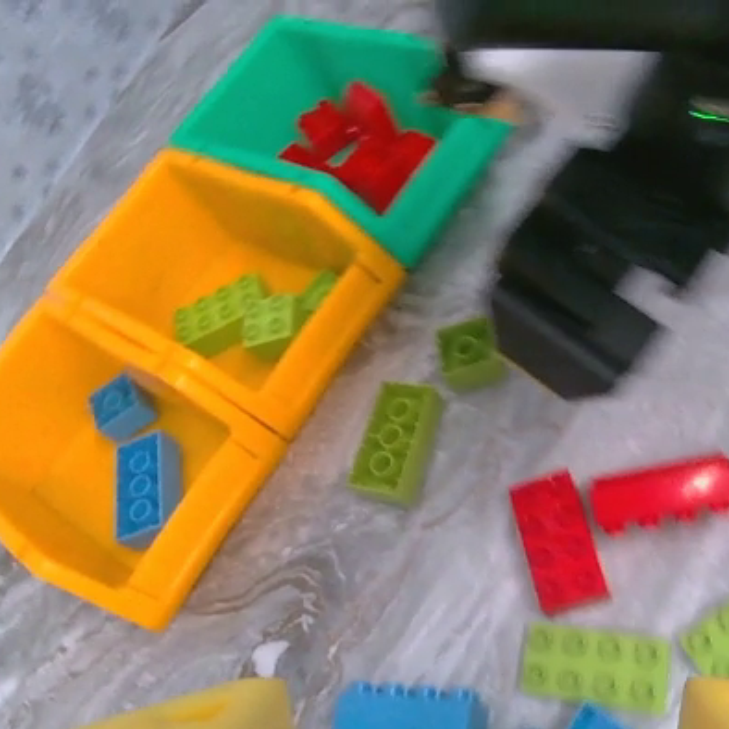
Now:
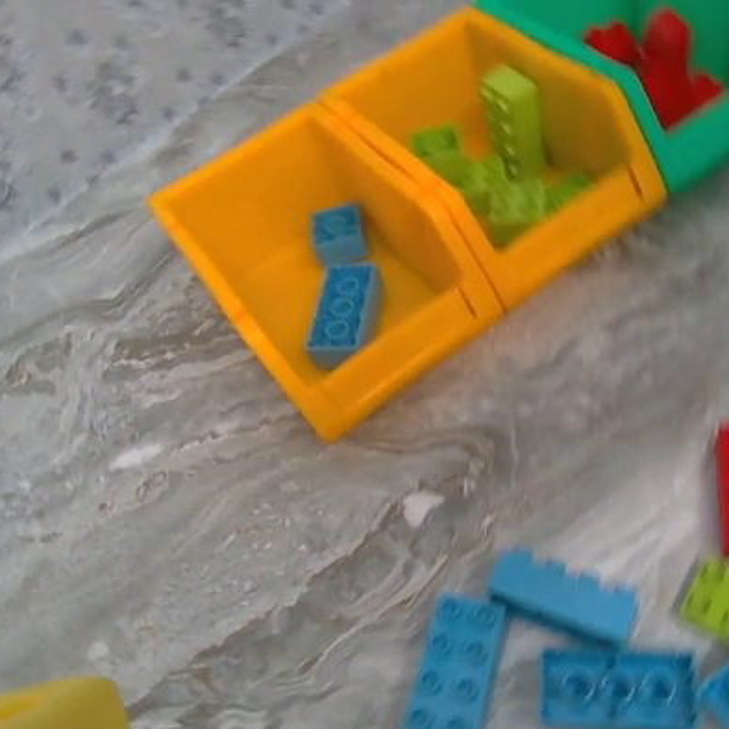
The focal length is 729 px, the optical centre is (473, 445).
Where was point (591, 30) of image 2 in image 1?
[300, 116]
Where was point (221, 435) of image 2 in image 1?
[69, 647]
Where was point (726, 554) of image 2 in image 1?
[548, 614]
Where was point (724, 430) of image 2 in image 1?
[513, 493]
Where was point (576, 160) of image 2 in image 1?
[316, 259]
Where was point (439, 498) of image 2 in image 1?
[283, 643]
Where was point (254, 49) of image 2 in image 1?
[2, 228]
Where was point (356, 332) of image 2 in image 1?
[157, 507]
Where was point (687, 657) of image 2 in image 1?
out of view
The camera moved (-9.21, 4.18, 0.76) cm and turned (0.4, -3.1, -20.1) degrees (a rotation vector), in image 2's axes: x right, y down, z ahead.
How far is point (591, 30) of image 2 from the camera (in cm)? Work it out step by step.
Match in image 1: (300, 116)
Lens distortion: small
With the camera's turn undone = (300, 116) rotated by (-0.4, 3.1, 20.1) degrees = (462, 92)
Parallax in x = 462 - 591 = -129 px
Pixels from centre = 462 - 473 = -11 px
Depth = (focal length * move right - pixels from centre * move ahead) / parallax = (729 * (-9.21) - (-11) * 0.76) / (-129) = (-6714.09 - (-8.36)) / (-129) = -6705.73 / (-129) = 52.0 cm
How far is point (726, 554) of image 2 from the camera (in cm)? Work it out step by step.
Match in image 1: (548, 614)
Lens distortion: small
With the camera's turn undone = (548, 614) rotated by (-0.4, 3.1, 20.1) degrees = (523, 643)
Parallax in x = 523 - 726 = -203 px
Pixels from centre = 523 - 473 = 50 px
Depth = (focal length * move right - pixels from centre * move ahead) / parallax = (729 * (-9.21) - 50 * 0.76) / (-203) = (-6714.09 - 38) / (-203) = -6752.09 / (-203) = 33.3 cm
